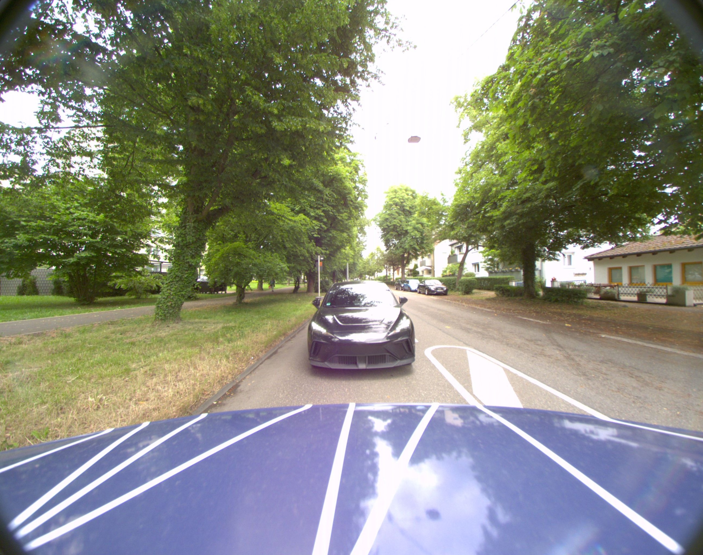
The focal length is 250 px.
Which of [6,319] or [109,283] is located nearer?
[6,319]

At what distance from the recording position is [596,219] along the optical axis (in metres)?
11.1

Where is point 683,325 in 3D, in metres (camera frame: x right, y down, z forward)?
(10.39, 1.41, 7.77)

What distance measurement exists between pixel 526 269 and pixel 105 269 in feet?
70.3

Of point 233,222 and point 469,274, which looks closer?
point 233,222

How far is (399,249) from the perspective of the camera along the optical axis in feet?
124

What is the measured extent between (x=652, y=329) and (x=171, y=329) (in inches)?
542

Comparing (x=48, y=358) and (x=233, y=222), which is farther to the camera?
(x=233, y=222)

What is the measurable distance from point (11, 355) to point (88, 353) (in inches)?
68.1

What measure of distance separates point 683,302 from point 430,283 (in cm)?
1519

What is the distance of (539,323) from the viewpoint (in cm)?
844

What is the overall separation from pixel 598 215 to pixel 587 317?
5.48 meters

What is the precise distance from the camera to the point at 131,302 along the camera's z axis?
1483 centimetres

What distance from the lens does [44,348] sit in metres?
5.46

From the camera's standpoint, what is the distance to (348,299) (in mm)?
7016

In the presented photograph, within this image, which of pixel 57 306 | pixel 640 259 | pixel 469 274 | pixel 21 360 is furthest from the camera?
pixel 469 274

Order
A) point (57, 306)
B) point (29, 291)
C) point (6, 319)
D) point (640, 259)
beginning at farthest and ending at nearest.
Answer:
point (29, 291) → point (640, 259) → point (57, 306) → point (6, 319)

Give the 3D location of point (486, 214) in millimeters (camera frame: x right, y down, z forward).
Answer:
(7068, -3460, 13031)

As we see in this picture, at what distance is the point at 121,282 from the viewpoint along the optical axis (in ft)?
53.1

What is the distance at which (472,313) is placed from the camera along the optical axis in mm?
10874

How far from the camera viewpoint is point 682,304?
1076 centimetres

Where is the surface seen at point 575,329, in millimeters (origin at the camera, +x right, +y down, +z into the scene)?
(6743, 1500, 7480)

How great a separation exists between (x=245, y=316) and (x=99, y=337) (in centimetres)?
410
